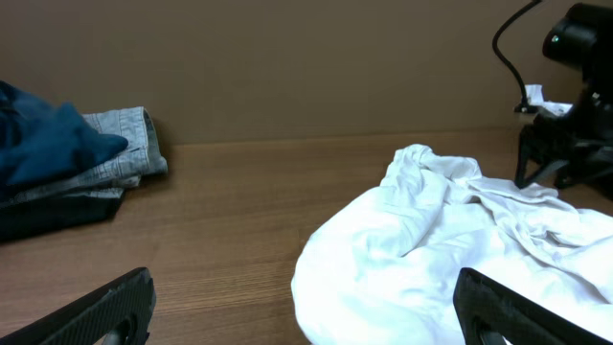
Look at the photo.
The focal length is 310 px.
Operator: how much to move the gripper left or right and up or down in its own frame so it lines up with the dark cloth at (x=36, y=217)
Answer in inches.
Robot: You'd move 12 in left and 5 in down.
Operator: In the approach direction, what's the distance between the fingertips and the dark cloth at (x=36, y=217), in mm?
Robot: About 227 mm along the axis.
